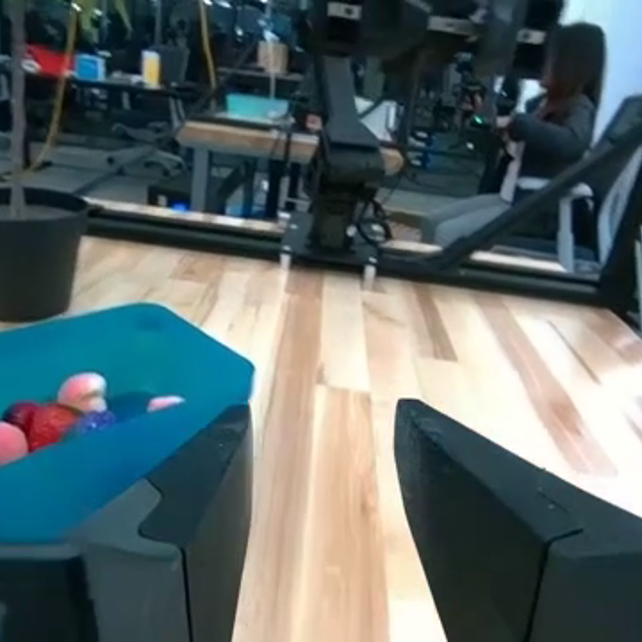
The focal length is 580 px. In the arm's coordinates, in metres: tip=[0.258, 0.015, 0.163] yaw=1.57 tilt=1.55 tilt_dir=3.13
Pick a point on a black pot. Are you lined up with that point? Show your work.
Black pot: at (18, 252)
Going straight down, the gripper lands: below the image
Offset right in the image ≈ -0.209 m
Offset up in the image ≈ 0.376 m
Image right, in the arm's axes = (cos(yaw), sin(yaw)) = (cos(1.57), sin(1.57)) = (0.001, 1.000)
Image up, in the arm's axes = (-sin(yaw), cos(yaw)) = (-1.000, 0.001)
Move = offset right × image right + offset up × image up = -0.209 × (0.001, 1.000) + 0.376 × (-1.000, 0.001) = (-0.376, -0.209) m
Goal = tip + move = (0.258, 0.015) + (-0.376, -0.209) = (-0.118, -0.194) m
Length of the move = √((-0.376)² + (-0.209)²) = 0.430 m
Lined up (within 0.02 m)? 0.430 ≥ 0.02, so no
